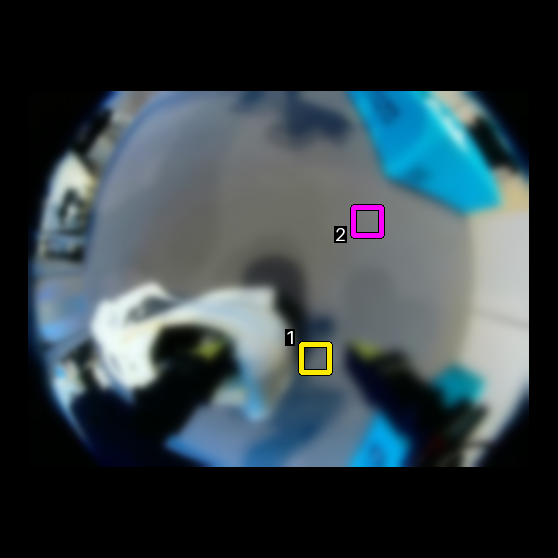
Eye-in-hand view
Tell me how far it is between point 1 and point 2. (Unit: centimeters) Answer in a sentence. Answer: Point 1 and point 2 sit about 18.6 centimeters from each other.
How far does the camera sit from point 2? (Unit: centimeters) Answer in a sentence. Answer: Point 2 is at a depth of 18.3 centimeters.
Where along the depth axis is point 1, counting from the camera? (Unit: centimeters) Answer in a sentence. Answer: Point 1 has a depth from the camera of 19.0 centimeters.
